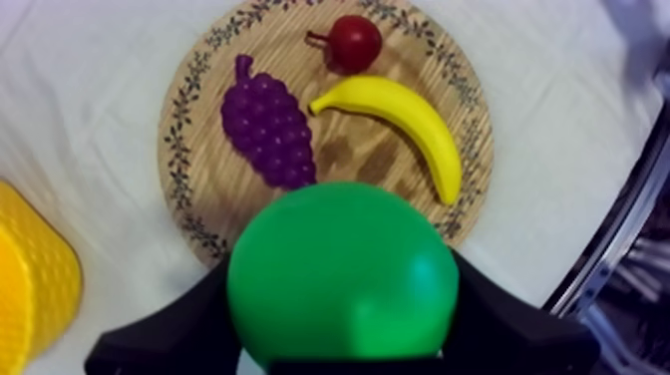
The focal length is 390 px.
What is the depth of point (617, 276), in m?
0.369
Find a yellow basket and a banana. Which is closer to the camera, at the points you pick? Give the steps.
Yellow basket: pixel (40, 272), depth ≈ 27.7 cm
Banana: pixel (366, 94), depth ≈ 34.4 cm
Compare the depths: 27.7 < 34.4
Closer: yellow basket
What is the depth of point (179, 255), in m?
0.376
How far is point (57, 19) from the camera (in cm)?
36.4
